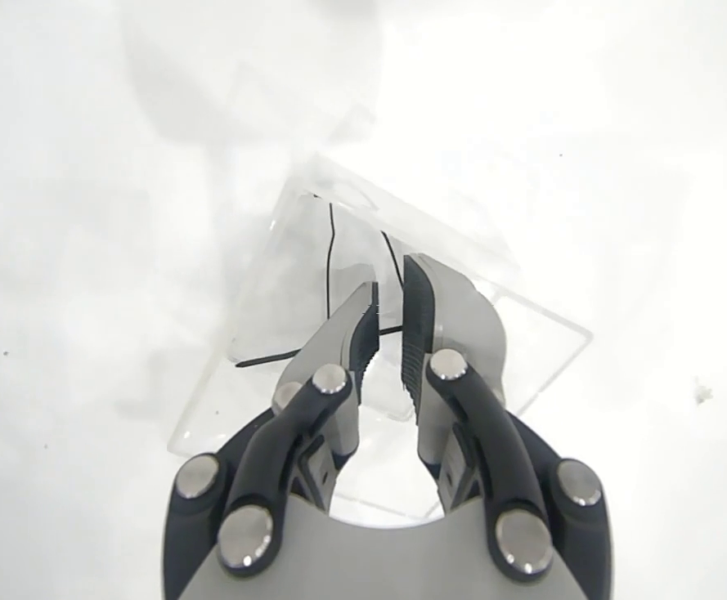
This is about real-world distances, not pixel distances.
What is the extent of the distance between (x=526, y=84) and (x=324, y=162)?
6.9 cm

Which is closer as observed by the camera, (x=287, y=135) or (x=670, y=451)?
(x=287, y=135)

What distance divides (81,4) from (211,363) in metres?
0.12

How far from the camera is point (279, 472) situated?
7.0 centimetres

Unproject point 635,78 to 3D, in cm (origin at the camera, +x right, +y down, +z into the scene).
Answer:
(8.8, -7.1, 10.7)

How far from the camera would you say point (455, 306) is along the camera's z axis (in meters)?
0.10

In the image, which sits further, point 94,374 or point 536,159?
point 94,374

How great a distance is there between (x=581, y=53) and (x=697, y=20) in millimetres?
36

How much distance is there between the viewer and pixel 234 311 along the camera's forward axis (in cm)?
14.5

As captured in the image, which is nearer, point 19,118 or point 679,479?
point 19,118

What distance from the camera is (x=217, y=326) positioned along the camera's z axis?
0.486 ft

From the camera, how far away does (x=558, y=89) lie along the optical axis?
10.9 centimetres

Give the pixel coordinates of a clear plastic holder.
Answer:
[527, 322]

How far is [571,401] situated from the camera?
171mm

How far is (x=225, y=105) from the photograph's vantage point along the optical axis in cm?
11.1

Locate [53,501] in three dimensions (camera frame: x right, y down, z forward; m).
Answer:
(-0.148, 0.096, 0.194)

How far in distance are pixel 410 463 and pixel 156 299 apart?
14.0 centimetres

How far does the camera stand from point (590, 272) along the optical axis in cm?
13.9
